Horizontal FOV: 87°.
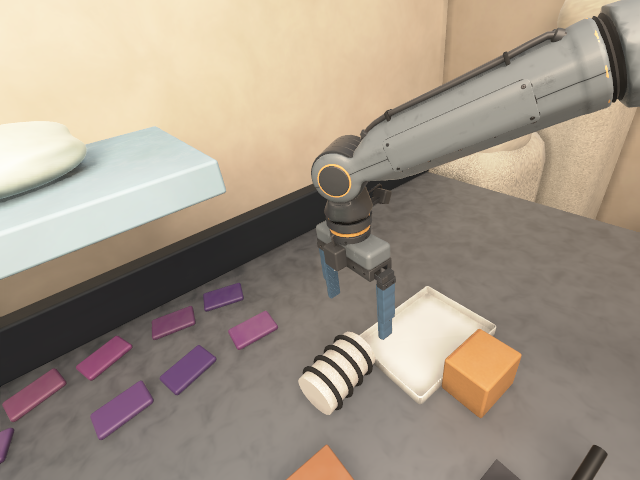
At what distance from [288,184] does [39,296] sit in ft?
4.383

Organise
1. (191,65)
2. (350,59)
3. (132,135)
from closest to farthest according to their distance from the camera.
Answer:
1. (132,135)
2. (191,65)
3. (350,59)

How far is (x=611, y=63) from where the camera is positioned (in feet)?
0.907

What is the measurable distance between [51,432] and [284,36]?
5.919ft

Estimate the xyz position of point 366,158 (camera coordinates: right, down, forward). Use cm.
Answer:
(5.6, -9.8, 40.4)

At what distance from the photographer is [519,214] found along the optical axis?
4.344 feet

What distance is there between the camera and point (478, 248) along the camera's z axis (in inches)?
46.51

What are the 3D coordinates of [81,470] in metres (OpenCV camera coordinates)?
(-0.516, 0.498, 0.726)

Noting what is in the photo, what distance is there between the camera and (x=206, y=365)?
0.895m

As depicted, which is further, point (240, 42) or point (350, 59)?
point (350, 59)

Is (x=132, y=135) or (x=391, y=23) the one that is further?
(x=391, y=23)

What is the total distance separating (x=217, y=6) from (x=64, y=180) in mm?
1171

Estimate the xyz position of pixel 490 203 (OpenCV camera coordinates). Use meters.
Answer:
(0.721, -0.154, 1.420)

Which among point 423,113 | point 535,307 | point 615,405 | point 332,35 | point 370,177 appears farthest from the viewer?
point 332,35

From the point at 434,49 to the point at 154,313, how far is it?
2.434 metres

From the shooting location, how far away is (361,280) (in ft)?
3.675

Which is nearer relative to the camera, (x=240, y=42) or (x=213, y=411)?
(x=213, y=411)

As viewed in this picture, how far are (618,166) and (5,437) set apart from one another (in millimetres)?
2826

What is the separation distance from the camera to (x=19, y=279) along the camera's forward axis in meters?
1.425

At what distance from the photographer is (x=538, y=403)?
28.35 inches

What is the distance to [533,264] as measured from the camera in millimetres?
1078

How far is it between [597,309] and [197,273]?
3.954 feet

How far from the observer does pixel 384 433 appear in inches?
27.94
